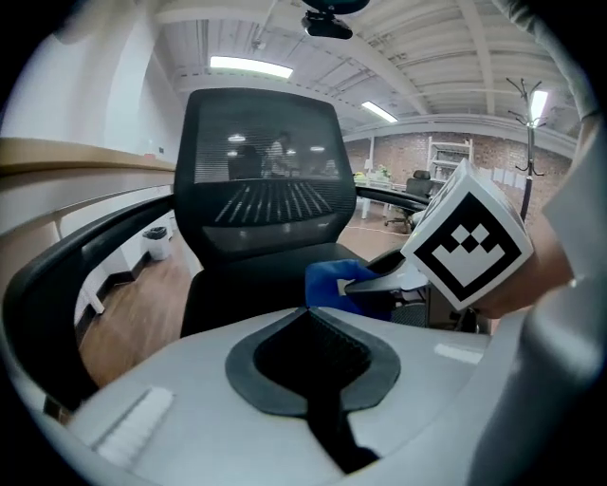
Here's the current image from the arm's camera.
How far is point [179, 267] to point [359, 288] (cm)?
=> roughly 146.8 cm
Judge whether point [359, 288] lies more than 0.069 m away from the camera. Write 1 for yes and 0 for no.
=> 1
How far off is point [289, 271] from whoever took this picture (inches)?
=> roughly 14.6 in
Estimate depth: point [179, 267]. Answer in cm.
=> roughly 102.6 cm
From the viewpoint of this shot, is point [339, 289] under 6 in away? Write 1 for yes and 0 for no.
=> 0
